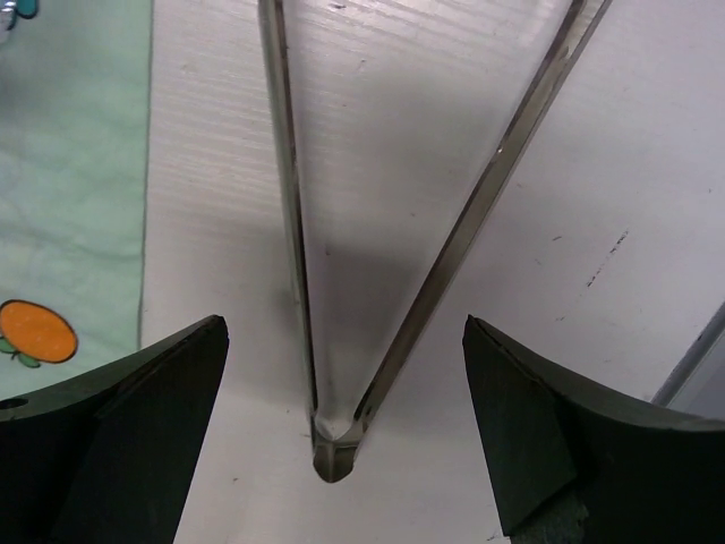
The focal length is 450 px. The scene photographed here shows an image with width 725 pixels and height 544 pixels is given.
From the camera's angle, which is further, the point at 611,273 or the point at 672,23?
the point at 611,273

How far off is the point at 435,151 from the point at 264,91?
0.063 metres

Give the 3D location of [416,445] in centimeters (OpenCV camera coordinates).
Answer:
(2.7, 8.4, 22.2)

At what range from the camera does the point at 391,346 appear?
0.196 m

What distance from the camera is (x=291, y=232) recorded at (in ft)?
0.569

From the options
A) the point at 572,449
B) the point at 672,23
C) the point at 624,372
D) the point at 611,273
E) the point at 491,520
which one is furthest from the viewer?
the point at 491,520

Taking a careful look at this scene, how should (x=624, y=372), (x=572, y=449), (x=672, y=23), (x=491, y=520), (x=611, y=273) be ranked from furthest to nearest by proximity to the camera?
(x=491, y=520)
(x=624, y=372)
(x=611, y=273)
(x=672, y=23)
(x=572, y=449)

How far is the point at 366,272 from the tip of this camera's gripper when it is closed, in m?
0.037

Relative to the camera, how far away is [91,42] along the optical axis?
0.146 m

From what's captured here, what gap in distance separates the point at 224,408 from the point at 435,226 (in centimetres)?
13.5

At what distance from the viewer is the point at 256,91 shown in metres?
0.151

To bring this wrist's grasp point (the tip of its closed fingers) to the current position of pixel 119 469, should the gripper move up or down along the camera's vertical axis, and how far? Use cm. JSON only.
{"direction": "down", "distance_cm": 2.0}

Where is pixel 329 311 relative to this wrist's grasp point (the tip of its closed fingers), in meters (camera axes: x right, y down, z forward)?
(-0.008, -0.003, 0.039)

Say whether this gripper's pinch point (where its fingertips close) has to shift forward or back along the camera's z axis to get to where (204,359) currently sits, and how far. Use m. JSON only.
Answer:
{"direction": "back", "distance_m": 0.021}

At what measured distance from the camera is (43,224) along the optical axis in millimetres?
176

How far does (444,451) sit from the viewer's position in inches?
8.81

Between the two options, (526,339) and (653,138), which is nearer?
(653,138)

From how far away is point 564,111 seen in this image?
149mm

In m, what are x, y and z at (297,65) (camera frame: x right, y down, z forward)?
(-0.022, -0.071, 0.146)

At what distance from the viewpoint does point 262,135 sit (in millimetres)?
157

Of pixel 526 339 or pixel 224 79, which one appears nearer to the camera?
pixel 224 79

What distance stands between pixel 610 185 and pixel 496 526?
19.6 cm

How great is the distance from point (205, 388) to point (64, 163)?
10.5cm

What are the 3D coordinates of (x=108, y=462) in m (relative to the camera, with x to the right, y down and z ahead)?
(-0.047, 0.034, 0.081)

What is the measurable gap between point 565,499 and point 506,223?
0.364 feet

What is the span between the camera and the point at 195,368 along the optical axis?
12.2cm

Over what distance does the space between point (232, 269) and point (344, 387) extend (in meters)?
0.075
